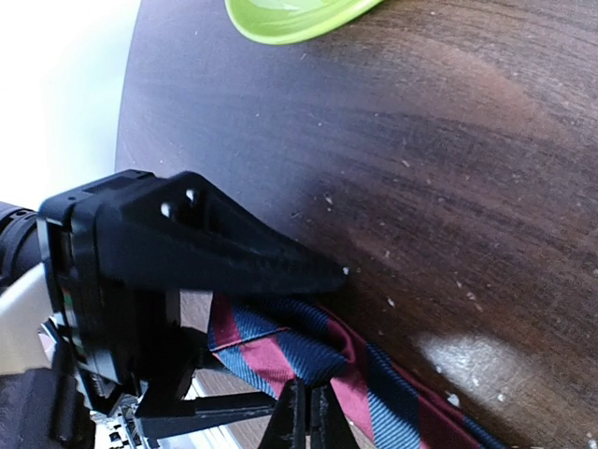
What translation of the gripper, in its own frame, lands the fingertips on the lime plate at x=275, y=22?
0.5 inches left, 4.6 inches up, 2.9 inches forward.

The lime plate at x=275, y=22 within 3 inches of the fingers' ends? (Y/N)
N.

